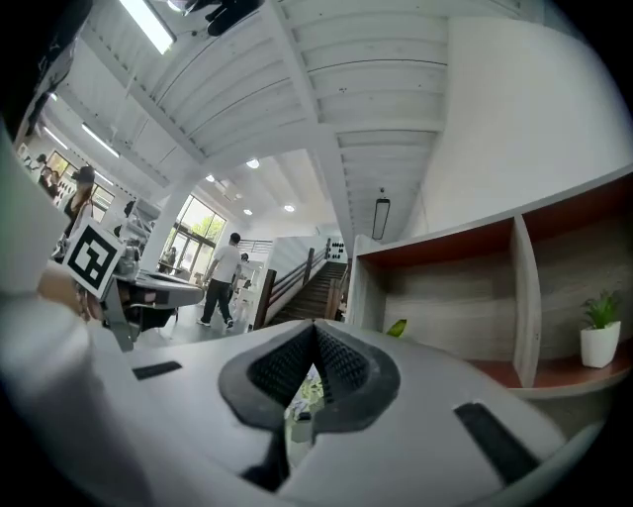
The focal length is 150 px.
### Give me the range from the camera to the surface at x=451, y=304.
About 23 centimetres.

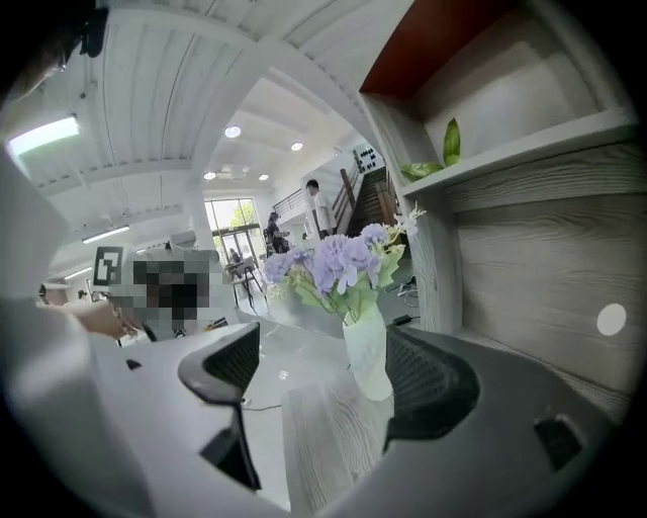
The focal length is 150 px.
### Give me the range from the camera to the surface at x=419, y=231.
About 22 centimetres.

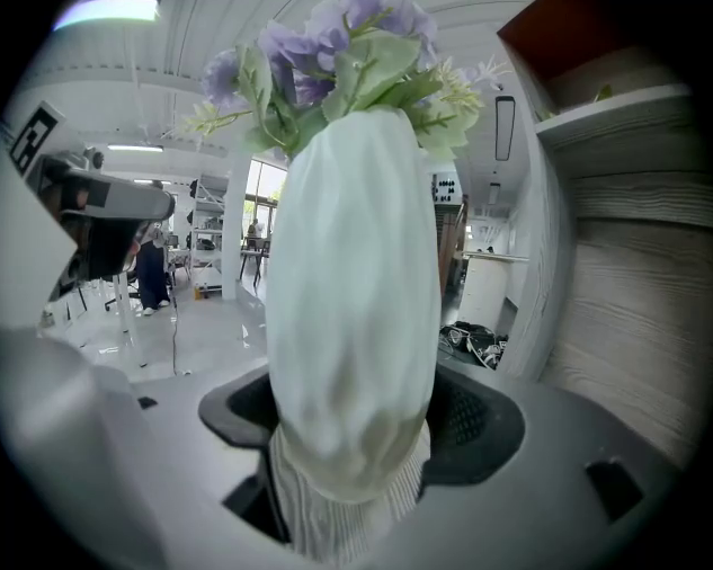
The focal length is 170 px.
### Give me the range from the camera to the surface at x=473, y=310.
About 125 centimetres.

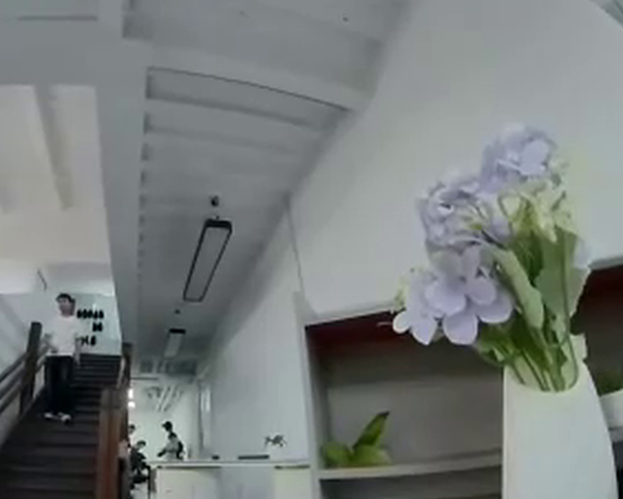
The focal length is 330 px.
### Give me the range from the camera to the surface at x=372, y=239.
About 152 centimetres.

